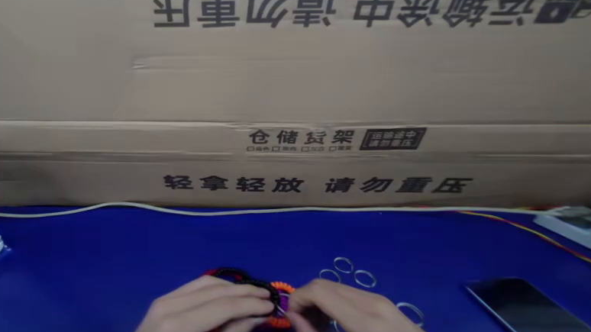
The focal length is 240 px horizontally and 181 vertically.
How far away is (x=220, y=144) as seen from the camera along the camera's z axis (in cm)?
32.0

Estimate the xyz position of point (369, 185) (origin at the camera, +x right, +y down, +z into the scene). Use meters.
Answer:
(0.114, 0.039, 0.469)

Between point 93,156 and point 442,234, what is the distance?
625 mm

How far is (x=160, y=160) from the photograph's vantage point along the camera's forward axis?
0.32m

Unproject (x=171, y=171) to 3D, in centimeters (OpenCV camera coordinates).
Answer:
(-19.5, 1.6, 35.5)

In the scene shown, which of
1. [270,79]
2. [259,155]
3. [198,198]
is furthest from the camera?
[198,198]

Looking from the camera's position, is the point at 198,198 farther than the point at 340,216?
No

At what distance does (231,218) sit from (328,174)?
203 millimetres

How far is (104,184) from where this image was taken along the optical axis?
0.34 m

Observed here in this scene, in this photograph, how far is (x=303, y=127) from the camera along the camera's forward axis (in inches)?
13.08

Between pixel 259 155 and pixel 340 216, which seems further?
pixel 340 216

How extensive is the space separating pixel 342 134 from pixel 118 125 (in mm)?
302

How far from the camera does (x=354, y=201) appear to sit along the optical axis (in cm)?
49.0

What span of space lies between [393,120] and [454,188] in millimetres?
237

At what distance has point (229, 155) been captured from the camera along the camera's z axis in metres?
0.34

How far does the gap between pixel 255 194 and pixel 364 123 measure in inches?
8.91

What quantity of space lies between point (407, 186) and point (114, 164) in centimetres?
48.4

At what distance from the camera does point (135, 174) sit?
13.48 inches

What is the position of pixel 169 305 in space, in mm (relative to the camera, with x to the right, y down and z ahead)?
(-103, 151, 199)

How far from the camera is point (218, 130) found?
0.30 meters

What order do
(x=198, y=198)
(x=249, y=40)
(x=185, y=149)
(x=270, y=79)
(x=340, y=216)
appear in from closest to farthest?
(x=249, y=40), (x=270, y=79), (x=185, y=149), (x=198, y=198), (x=340, y=216)

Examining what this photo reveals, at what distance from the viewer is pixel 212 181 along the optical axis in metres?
0.39

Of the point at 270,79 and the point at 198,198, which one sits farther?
the point at 198,198
